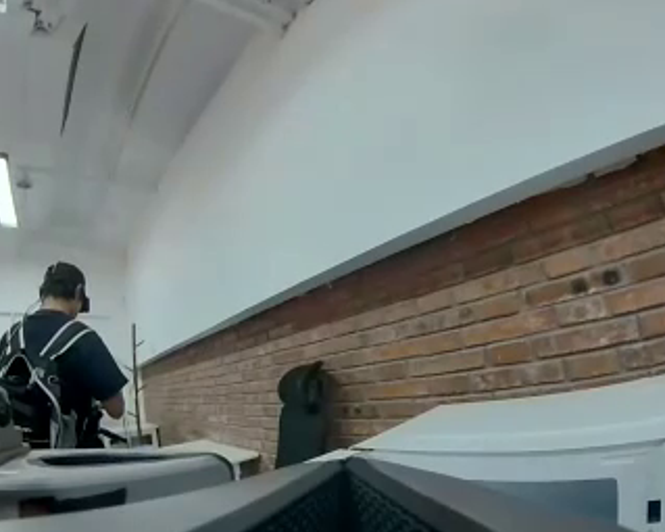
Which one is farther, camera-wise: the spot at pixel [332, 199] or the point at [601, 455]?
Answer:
spot at pixel [332, 199]
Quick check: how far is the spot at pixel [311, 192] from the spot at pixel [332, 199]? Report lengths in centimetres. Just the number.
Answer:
12.0
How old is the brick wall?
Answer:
The age of the brick wall cannot be determined from the photo.
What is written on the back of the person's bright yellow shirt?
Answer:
The shirt is dark, not bright yellow.
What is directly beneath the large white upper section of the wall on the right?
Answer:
A section of exposed brick.
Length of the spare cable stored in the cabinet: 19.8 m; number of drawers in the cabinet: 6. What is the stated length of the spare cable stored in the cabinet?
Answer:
The spare cable is stated to be 19.8 m long.
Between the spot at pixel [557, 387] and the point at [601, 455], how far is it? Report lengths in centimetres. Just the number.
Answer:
49.6
